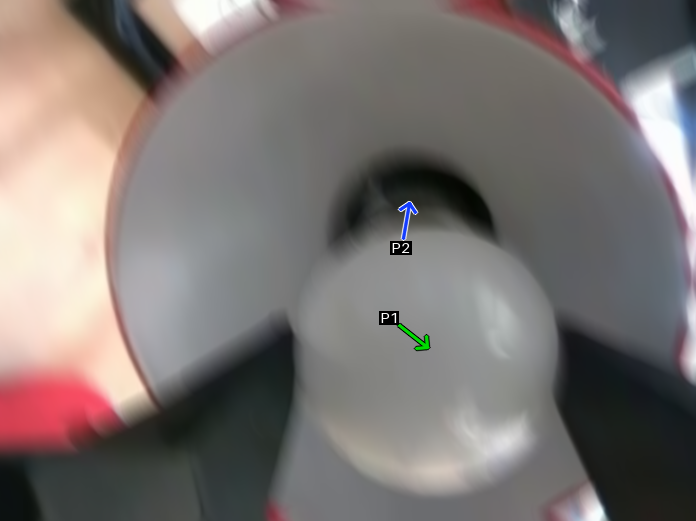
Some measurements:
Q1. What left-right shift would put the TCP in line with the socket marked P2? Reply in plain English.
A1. Best guess: 2 mm to the left.

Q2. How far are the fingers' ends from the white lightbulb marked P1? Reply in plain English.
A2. Close to 19 mm.

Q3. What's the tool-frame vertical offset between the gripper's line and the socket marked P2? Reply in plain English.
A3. Looks like 23 mm up.

